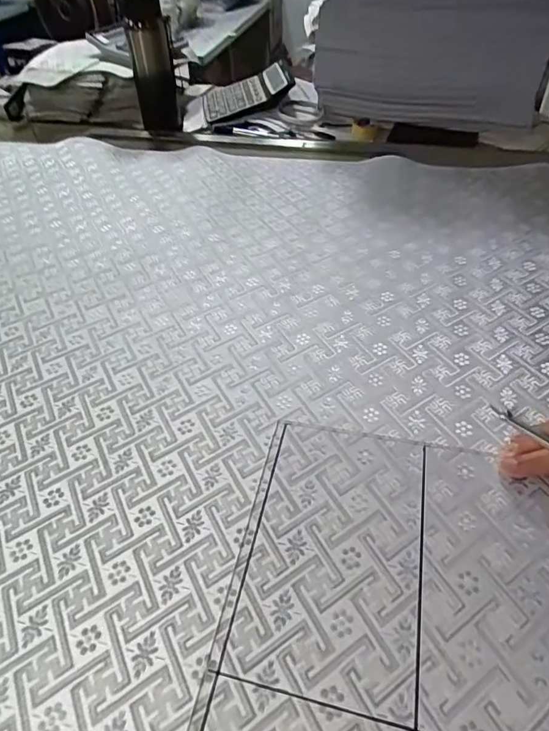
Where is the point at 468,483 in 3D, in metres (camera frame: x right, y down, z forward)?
(0.163, 0.099, 0.402)

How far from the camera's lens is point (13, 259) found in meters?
0.65

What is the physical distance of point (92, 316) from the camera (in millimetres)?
565

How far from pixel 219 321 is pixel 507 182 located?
1.761 feet

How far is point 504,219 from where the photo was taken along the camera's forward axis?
0.69m

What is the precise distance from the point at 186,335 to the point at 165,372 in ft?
0.19

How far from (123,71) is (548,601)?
1.12 m

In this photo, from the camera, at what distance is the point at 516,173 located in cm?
78.5

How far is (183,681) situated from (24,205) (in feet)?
2.41

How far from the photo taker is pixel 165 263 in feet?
2.07

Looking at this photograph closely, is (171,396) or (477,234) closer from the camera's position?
(171,396)

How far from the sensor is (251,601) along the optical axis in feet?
1.12

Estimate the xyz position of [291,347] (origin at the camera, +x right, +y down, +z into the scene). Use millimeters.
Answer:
(19, -20, 523)

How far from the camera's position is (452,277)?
1.971 feet

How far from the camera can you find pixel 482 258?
629 millimetres

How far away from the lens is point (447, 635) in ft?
1.06

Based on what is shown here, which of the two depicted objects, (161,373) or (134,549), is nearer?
(134,549)

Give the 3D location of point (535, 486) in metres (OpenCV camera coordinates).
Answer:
(0.215, 0.100, 0.396)

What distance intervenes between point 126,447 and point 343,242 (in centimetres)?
40.9

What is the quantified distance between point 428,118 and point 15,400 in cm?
90.5

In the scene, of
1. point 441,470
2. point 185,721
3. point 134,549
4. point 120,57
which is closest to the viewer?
point 185,721

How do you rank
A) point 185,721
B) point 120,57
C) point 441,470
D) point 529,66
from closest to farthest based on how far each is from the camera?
point 185,721 → point 441,470 → point 529,66 → point 120,57

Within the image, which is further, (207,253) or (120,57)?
(120,57)
